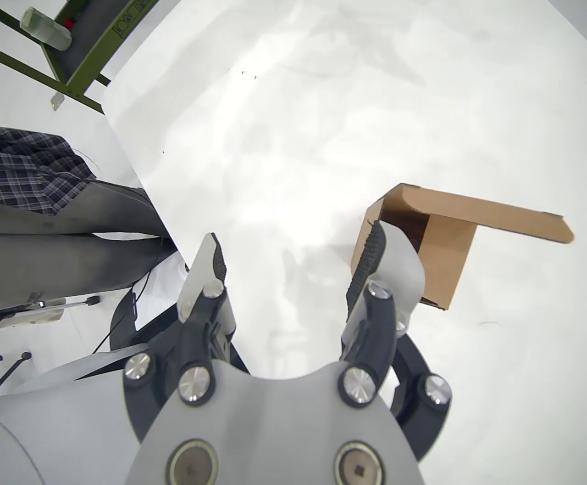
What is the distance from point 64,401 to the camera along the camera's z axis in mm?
245

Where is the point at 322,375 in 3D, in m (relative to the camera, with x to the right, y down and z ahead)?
(0.011, 0.039, 0.061)

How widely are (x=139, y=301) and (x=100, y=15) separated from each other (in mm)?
961

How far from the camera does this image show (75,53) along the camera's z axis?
2.214 ft

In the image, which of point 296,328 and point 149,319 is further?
point 149,319

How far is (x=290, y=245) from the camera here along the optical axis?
0.989ft

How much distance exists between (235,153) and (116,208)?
0.456 meters

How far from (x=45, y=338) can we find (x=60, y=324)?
9.83 inches

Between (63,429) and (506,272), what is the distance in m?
0.533

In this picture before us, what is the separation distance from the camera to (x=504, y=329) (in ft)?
0.749

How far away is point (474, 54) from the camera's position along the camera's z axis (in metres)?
0.228

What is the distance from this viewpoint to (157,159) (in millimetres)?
365

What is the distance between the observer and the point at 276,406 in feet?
0.179

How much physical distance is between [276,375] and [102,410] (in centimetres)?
23.7

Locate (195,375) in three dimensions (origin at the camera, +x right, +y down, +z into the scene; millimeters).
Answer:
(-24, 38, 59)

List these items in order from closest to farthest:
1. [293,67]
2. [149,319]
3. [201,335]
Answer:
1. [201,335]
2. [293,67]
3. [149,319]

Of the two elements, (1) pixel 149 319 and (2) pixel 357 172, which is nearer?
(2) pixel 357 172

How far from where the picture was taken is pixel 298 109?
29.3cm

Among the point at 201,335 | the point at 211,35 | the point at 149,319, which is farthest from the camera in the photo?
the point at 149,319

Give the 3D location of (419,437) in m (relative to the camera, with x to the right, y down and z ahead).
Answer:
(0.039, 0.057, 0.057)

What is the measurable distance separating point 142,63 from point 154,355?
504 mm

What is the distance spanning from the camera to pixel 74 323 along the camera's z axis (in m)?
1.255
